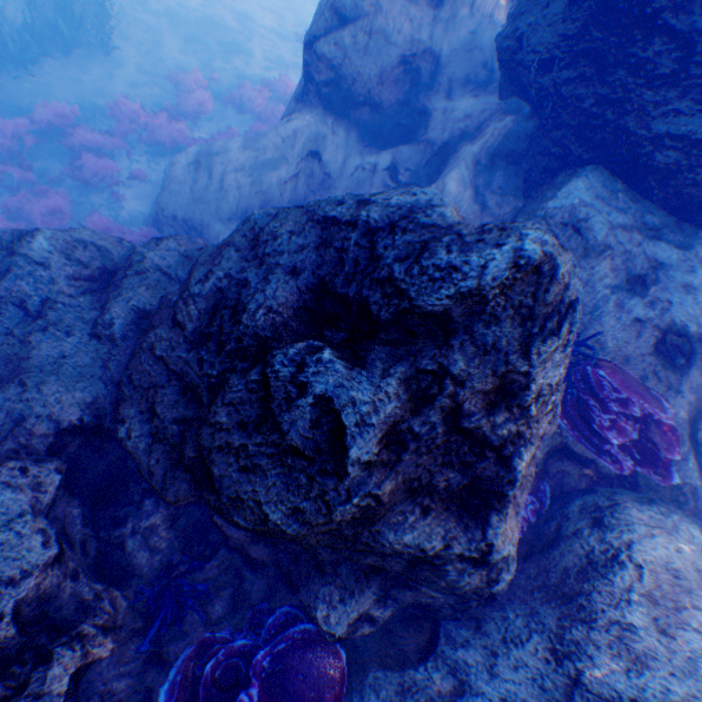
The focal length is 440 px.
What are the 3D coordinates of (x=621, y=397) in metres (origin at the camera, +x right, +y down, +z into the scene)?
(2.67, 0.46, 4.65)

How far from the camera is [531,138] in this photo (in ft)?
23.4

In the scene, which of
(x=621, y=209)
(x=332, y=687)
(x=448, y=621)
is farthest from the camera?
(x=621, y=209)

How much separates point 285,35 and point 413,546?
25.1m

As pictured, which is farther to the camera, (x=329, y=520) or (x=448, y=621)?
(x=448, y=621)

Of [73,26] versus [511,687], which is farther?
[73,26]

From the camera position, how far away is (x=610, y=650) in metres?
3.61

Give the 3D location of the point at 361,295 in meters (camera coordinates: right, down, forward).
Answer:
(0.05, -0.34, 2.72)

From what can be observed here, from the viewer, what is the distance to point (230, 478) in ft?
8.62

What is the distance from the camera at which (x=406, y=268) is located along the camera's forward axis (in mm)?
2531

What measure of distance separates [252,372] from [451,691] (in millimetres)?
3165

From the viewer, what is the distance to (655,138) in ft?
17.1

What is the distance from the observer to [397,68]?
854 centimetres

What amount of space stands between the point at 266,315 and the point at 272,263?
49 cm

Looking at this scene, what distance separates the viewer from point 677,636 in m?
3.69

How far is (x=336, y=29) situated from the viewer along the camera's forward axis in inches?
326

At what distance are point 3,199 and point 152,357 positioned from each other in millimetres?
11155

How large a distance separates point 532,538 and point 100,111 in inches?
639

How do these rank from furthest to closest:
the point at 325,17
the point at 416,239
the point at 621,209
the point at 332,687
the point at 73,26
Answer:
the point at 73,26 > the point at 325,17 > the point at 621,209 > the point at 332,687 > the point at 416,239

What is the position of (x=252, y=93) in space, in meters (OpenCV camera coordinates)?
(-3.62, -9.31, 15.70)

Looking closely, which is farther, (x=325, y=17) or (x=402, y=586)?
(x=325, y=17)

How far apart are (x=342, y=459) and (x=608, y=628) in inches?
116

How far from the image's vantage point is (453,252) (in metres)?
2.44
